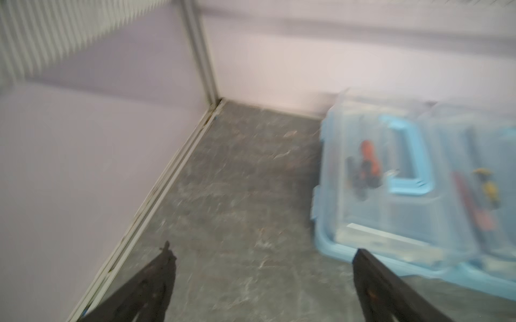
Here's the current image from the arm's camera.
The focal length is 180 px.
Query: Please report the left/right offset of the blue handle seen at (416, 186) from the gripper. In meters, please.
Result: 0.240 m right, approximately.
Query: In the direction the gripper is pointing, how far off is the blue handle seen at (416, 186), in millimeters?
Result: Looks like 165 mm.
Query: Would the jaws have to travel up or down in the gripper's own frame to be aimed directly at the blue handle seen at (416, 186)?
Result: Move the gripper down.
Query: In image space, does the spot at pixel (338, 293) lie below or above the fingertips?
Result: In the picture, the spot at pixel (338, 293) is below the fingertips.
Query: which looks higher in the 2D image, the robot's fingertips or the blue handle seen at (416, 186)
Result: In the 2D image, the blue handle seen at (416, 186) appears higher than the robot's fingertips.
